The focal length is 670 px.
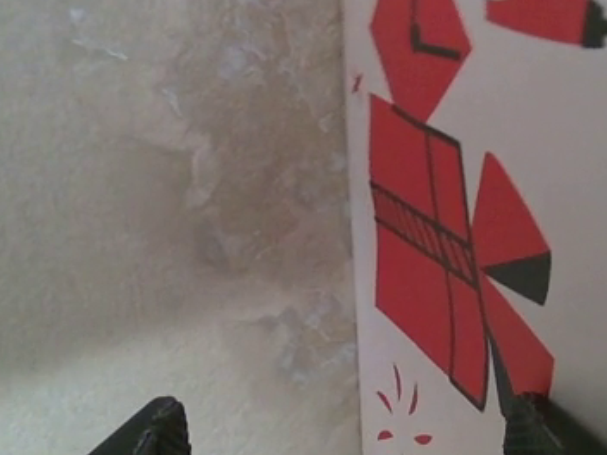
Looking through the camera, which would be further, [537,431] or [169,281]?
[169,281]

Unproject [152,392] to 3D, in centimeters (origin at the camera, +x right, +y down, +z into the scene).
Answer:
(-3.0, 3.3, 13.8)

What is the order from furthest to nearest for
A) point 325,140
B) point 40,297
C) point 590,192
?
point 325,140 → point 40,297 → point 590,192

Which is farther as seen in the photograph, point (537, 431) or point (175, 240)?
point (175, 240)

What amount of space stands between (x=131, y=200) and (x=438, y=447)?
0.076m

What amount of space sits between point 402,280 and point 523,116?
49mm

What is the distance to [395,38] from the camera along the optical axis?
4.83 inches

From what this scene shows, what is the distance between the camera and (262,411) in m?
0.146

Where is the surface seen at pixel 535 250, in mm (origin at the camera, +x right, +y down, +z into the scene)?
(31, 3, 90)

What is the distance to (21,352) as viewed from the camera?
13.0 centimetres

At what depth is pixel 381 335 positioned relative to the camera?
14.2cm

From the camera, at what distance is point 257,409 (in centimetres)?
14.6

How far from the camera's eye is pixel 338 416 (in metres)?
0.152

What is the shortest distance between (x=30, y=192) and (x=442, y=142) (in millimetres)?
78

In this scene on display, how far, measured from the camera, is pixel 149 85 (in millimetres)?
138

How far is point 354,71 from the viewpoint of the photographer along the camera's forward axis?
14.3 cm

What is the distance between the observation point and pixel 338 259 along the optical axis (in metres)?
0.152

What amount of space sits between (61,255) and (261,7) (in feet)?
0.220

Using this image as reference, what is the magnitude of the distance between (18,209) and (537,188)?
95 millimetres

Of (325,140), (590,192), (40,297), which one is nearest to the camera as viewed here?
(590,192)

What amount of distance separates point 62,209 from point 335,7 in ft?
0.244

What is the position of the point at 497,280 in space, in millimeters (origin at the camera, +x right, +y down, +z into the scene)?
(29, 8, 99)

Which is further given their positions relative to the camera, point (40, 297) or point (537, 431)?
point (40, 297)
